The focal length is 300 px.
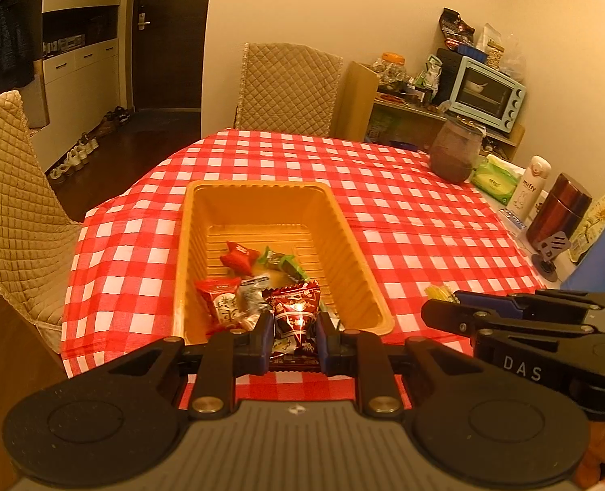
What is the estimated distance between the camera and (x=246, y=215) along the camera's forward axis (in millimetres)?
459

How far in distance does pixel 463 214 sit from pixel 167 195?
626 mm

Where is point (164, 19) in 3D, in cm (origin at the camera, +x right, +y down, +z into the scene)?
(-136.1, -227.4, 213.6)

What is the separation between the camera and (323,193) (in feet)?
1.50

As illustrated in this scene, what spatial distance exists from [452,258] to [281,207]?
0.32 metres

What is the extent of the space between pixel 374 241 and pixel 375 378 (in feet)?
1.42

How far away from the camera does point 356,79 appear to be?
1.26 metres

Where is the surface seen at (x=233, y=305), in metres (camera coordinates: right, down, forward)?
(-0.074, 0.065, 0.315)

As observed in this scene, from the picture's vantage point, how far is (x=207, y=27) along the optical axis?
113.3 cm

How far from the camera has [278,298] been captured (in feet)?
0.53

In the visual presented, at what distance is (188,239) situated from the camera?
0.33 meters

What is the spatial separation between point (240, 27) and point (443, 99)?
3.455 ft

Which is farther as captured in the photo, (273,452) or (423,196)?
(423,196)

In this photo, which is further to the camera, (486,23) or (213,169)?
(486,23)

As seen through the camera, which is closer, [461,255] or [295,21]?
[461,255]

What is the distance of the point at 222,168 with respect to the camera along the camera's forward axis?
58.5 centimetres

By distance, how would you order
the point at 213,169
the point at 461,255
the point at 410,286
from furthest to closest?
the point at 213,169 > the point at 461,255 > the point at 410,286

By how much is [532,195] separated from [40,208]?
55.64 inches

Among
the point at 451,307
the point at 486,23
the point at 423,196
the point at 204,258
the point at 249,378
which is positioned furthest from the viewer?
the point at 486,23

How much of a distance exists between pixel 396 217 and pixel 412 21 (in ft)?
4.36

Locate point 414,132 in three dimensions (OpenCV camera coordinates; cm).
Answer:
(62.7, -62.8, 152.0)

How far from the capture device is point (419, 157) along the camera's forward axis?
82.4cm

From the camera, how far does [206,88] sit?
1.36 meters
